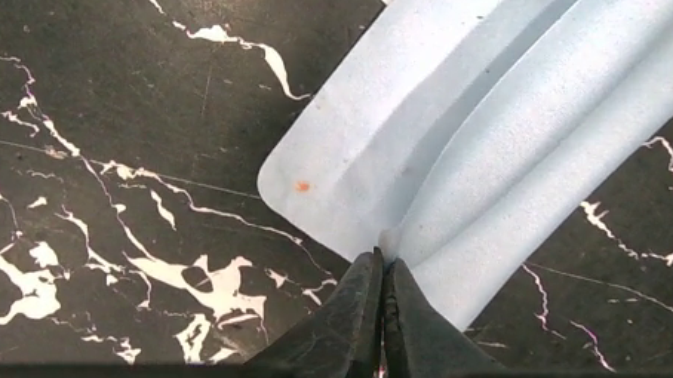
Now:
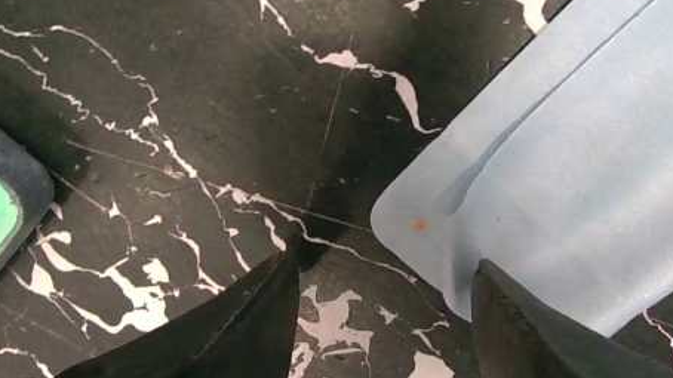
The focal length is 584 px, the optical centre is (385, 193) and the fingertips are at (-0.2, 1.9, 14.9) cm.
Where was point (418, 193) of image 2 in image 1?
[298, 156]
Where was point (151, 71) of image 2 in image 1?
[26, 53]
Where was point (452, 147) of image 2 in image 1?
[326, 110]
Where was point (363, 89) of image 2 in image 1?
[235, 61]
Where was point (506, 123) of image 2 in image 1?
[373, 84]
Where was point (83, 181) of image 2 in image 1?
out of view
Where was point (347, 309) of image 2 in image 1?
[239, 275]
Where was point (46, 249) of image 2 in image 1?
out of view
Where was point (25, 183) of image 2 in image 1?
out of view
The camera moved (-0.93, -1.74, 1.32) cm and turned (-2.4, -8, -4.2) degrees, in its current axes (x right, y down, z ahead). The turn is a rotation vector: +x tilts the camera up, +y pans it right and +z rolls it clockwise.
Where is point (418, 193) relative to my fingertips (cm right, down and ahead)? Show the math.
Same point in image 1: (298, 156)
Lens distortion: small
Corrected for the turn = (298, 156) rotated by (2.4, 8, 4.2) degrees = (384, 129)
Disparity in y = 129 - 193 = -64 px
Pixels from centre = 129 - 193 = -64 px
Depth = (focal length * move down - pixels from centre * move ahead) / disparity = (584 * (-1.74) - (-64) * 1.32) / (-64) = (-1016.16 - (-84.48)) / (-64) = -931.68 / (-64) = 14.6 cm
Right of the camera = (x - centre x) * depth / focal length = (418 - 385) * 14.6 / 584 = 0.8 cm
Down from the camera = (y - centre y) * depth / focal length = (193 - 193) * 14.6 / 584 = 0.0 cm
From the fingertips = (right, down, depth) - fingertips = (0.8, 0.0, 14.6) - (-0.2, 1.9, 14.9) = (1.0, -1.9, -0.3) cm
Between the fingers? maybe
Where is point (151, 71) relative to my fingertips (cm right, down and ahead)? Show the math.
Same point in image 1: (26, 53)
Lens distortion: small
Corrected for the turn = (26, 53) rotated by (2.4, 8, 4.2) degrees = (138, 16)
Disparity in y = 16 - 71 = -55 px
Pixels from centre = 16 - 193 = -177 px
Depth = (focal length * move down - pixels from centre * move ahead) / disparity = (584 * (-1.74) - (-177) * 1.32) / (-55) = (-1016.16 - (-233.64)) / (-55) = -782.52 / (-55) = 14.2 cm
Right of the camera = (x - centre x) * depth / focal length = (151 - 385) * 14.2 / 584 = -5.7 cm
Down from the camera = (y - centre y) * depth / focal length = (71 - 193) * 14.2 / 584 = -3.0 cm
From the fingertips = (right, down, depth) - fingertips = (-5.7, -3.0, 14.2) - (-0.2, 1.9, 14.9) = (-5.5, -4.9, -0.7) cm
Between the fingers? no
